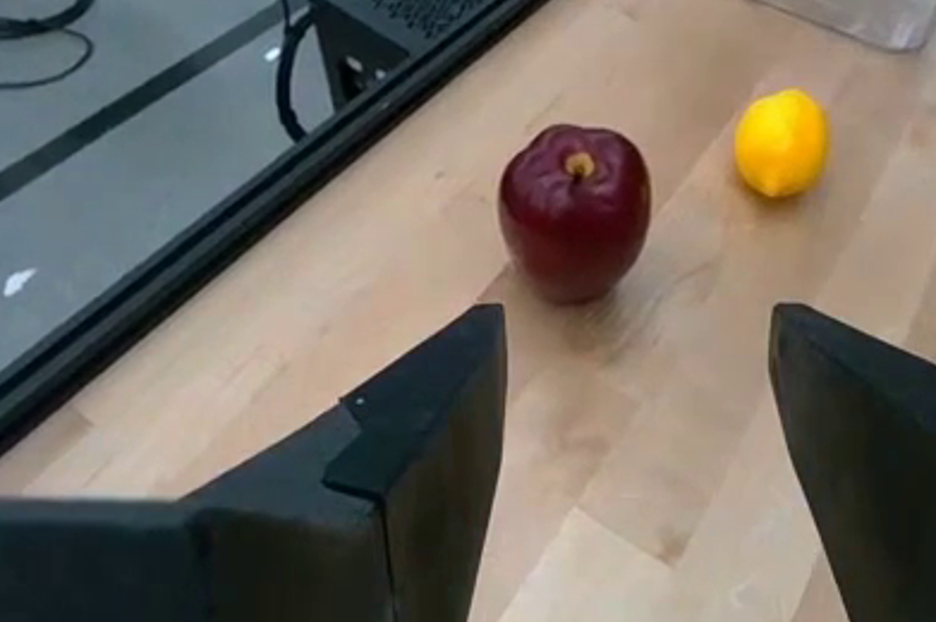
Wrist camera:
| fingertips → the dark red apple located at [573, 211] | 8.7 inches |
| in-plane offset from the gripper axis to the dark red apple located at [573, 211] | left: 0.3 inches; down: 2.1 inches |
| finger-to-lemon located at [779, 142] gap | 12.9 inches |
